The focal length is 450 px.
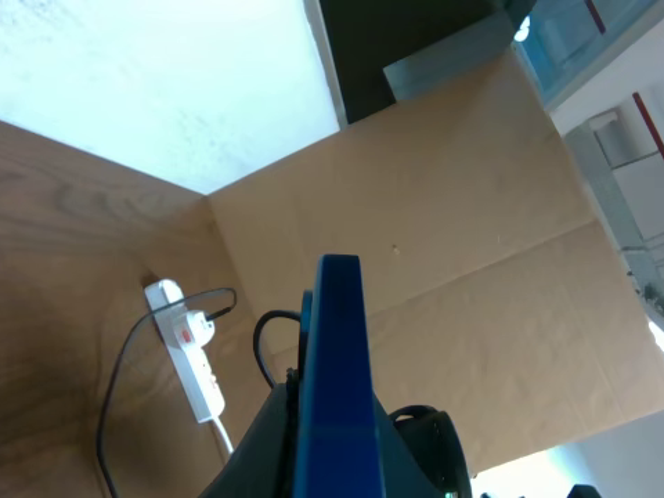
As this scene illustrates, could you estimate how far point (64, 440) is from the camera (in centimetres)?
39.5

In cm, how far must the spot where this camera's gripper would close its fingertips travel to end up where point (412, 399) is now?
94.6

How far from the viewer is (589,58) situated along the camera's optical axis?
2312mm

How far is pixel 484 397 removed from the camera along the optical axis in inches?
37.64

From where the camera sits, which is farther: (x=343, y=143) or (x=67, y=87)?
(x=343, y=143)

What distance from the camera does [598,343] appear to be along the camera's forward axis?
922 mm

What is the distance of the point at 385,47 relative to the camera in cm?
87.5

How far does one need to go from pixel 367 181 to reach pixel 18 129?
2.173ft

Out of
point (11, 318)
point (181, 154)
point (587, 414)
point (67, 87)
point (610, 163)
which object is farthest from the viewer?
point (610, 163)

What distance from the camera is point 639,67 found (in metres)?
2.266

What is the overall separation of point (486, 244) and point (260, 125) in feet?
1.725

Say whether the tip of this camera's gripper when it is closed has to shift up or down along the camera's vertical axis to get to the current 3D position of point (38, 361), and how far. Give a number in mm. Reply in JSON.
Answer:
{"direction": "down", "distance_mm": 70}

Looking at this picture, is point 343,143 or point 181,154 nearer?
point 181,154

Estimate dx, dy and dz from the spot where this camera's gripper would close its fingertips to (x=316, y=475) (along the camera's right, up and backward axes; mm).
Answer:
(0, 4, 36)

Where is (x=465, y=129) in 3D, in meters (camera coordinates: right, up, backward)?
(0.287, 0.257, -0.970)

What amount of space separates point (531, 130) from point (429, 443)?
84.0 cm

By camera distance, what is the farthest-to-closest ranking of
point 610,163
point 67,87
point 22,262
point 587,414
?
point 610,163, point 587,414, point 67,87, point 22,262

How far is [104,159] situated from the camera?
683 mm

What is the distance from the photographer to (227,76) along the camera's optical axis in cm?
60.8

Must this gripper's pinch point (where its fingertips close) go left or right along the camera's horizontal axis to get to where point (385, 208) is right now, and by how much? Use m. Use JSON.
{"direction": "right", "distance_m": 0.120}

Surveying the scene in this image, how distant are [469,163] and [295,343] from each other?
553 mm

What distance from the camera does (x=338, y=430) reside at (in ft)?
0.214

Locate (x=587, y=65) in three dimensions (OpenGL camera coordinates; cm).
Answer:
(132.6, 95.3, -233.6)

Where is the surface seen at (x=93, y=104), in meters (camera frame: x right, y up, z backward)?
(-0.289, 0.175, -0.537)

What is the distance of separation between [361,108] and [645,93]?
2.551 m

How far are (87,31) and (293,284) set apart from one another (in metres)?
0.689

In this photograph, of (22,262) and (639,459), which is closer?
(22,262)
